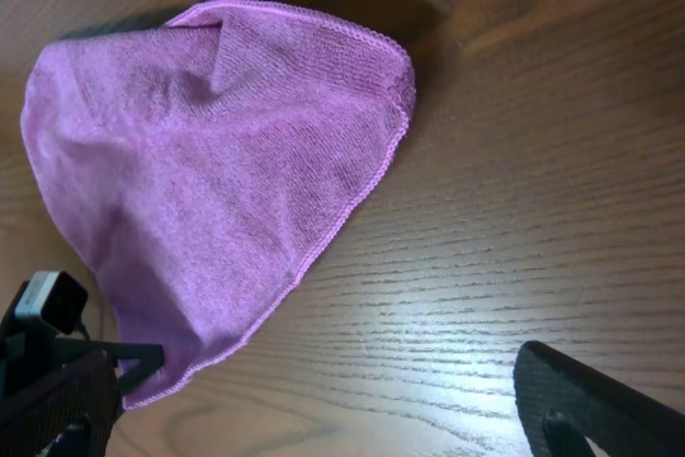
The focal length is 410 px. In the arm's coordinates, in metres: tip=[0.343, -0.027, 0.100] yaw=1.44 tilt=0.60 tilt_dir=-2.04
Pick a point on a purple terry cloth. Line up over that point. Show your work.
Purple terry cloth: pixel (215, 125)
Spot straight below the gripper: (442, 255)
Gap right in the image ≈ -0.121 m
Gap up in the image ≈ 0.057 m
Image right, in the arm's axes = (cos(yaw), sin(yaw)) = (cos(1.44), sin(1.44)) = (0.130, 0.991)
Image up, in the arm's axes = (-sin(yaw), cos(yaw)) = (-0.991, 0.130)
Move = gap right × image right + gap up × image up = -0.121 × (0.130, 0.991) + 0.057 × (-0.991, 0.130) = (-0.072, -0.113) m
New position = tip + move = (0.343, -0.027) + (-0.072, -0.113) = (0.271, -0.140) m
Distance to move = √((-0.072)² + (-0.113)²) = 0.134 m
Lined up before the move (within 0.02 m)? 0.134 ≥ 0.02, so no
